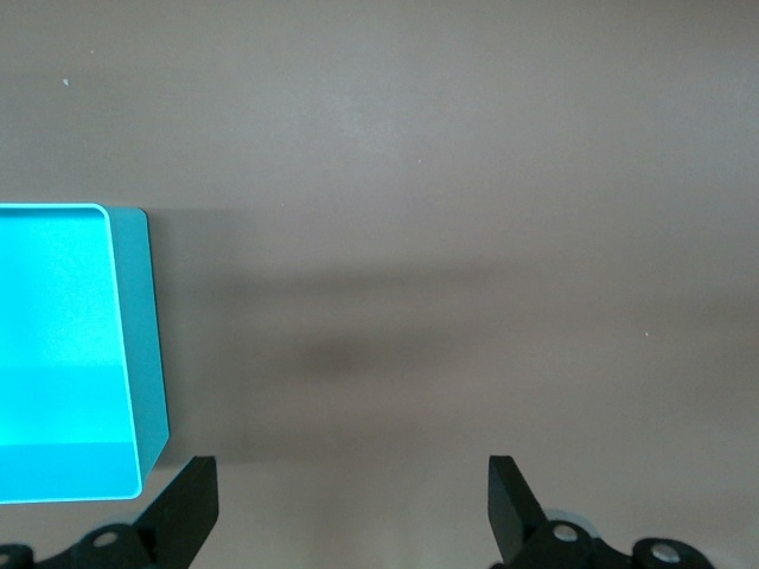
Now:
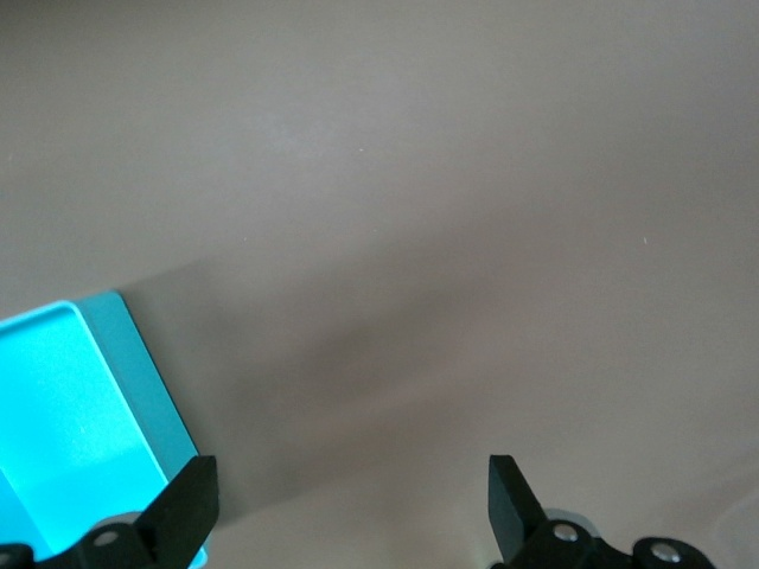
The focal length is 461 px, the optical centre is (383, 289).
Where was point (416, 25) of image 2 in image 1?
[510, 65]
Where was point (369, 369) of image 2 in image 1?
[353, 365]
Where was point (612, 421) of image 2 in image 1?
[558, 490]
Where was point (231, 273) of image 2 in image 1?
[258, 231]
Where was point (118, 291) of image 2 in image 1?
[145, 211]
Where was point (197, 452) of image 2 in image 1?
[164, 387]
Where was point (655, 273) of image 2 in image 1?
[645, 367]
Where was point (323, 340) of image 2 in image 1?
[320, 323]
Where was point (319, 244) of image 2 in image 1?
[349, 233]
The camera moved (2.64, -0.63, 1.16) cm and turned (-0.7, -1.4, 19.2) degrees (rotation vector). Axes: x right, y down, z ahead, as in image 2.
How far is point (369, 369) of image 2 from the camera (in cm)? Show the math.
In image 1: (353, 365)
Lens distortion: small
Without the rotation = (353, 365) rotated by (0.7, 1.4, -19.2) degrees = (390, 363)
Disparity in x = 390 − 369 = 21 px
Pixels from centre = 390 − 383 = 7 px
Depth = (focal length × move right − pixels from centre × move ahead) / disparity = (461 × 2.64 − 7 × 1.16) / 21 = (1217.04 − 8.12) / 21 = 1208.92 / 21 = 57.6 cm
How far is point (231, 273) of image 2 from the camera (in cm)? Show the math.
In image 1: (258, 231)
Lens distortion: small
Without the rotation = (258, 231) rotated by (0.7, 1.4, -19.2) degrees = (257, 268)
Disparity in x = 257 − 231 = 26 px
Pixels from centre = 257 − 383 = -126 px
Depth = (focal length × move right − pixels from centre × move ahead) / disparity = (461 × 2.64 − (-126) × 1.16) / 26 = (1217.04 − (-146.16)) / 26 = 1363.2 / 26 = 52.4 cm
